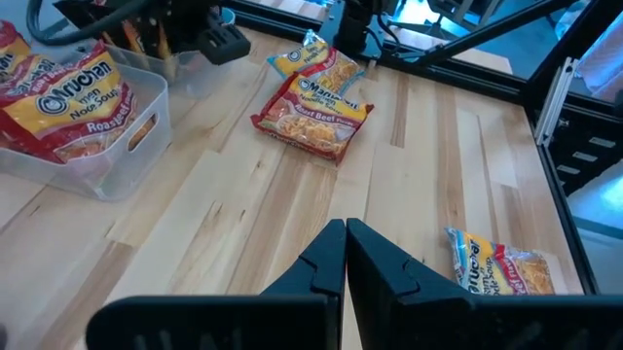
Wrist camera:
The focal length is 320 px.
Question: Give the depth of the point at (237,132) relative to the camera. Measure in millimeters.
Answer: Depth: 444 millimeters.

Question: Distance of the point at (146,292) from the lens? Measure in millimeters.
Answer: Approximately 294 millimeters.

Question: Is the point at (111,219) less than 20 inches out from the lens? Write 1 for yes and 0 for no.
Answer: 1

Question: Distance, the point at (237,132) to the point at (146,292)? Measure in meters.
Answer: Straight line: 0.233 meters.

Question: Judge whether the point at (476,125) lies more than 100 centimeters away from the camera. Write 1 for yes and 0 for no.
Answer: 0

